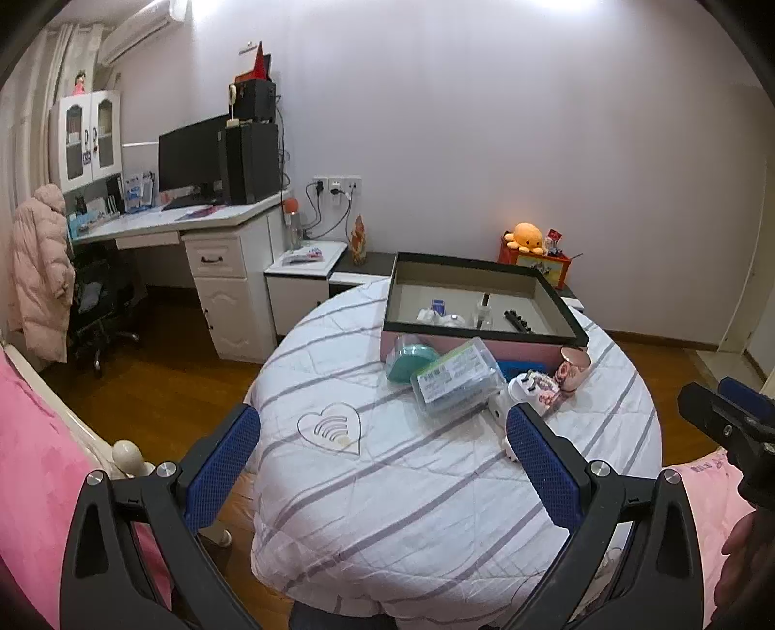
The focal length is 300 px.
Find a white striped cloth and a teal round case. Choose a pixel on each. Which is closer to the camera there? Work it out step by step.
White striped cloth: pixel (436, 485), depth: about 23.3 cm
Teal round case: pixel (412, 361), depth: about 32.4 cm
Comparison: 23.3 < 32.4
Closer: white striped cloth
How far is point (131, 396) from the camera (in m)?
1.090
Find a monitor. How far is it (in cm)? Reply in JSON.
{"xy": [194, 160], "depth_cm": 118.4}
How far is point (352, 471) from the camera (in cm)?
24.4
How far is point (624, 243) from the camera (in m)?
1.288
